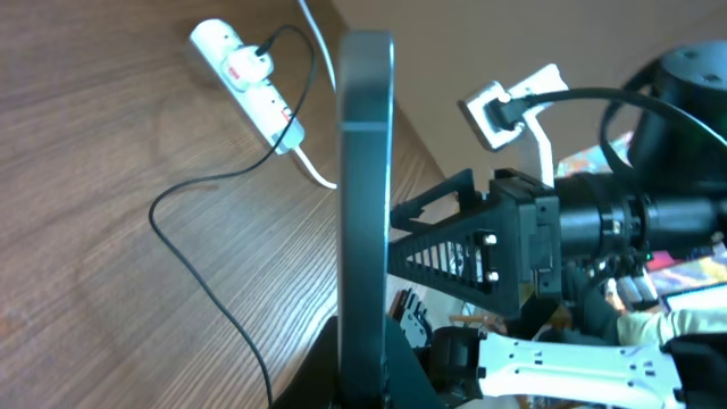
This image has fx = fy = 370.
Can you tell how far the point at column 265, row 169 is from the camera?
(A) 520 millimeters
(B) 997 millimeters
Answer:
(A)
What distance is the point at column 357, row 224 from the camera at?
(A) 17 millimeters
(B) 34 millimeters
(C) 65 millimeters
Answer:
(C)
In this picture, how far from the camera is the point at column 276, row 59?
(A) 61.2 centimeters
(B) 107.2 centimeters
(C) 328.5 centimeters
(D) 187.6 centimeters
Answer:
(A)
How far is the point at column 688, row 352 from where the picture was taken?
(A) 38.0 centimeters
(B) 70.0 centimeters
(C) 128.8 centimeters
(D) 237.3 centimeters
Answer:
(A)
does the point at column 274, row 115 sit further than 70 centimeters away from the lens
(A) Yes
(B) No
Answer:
(B)
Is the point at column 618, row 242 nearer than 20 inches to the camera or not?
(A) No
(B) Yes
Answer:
(B)
